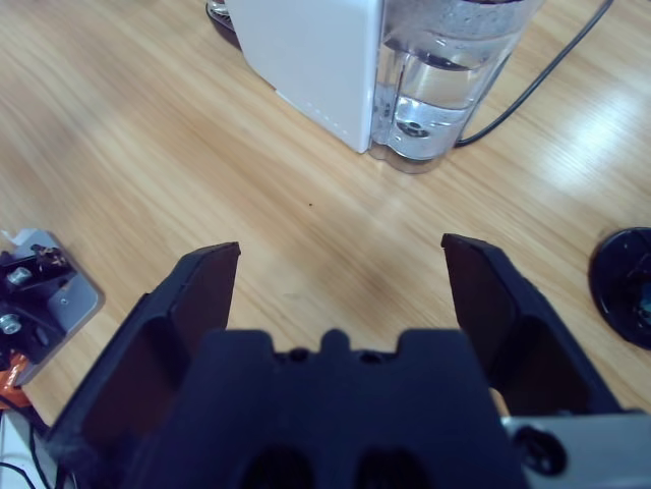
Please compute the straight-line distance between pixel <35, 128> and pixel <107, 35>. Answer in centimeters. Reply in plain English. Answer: The estimated distance from pixel <107, 35> to pixel <35, 128> is 15.0 cm.
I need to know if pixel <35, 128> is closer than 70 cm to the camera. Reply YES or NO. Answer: YES.
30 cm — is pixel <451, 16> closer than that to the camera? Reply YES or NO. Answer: YES.
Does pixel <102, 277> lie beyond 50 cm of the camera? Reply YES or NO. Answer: NO.
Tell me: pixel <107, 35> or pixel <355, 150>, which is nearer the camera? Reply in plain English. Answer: Between pixel <107, 35> and pixel <355, 150>, the one more in the foreground is pixel <355, 150>.
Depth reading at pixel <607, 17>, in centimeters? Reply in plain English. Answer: Pixel <607, 17> lies at roughly 34.4 cm from the camera.
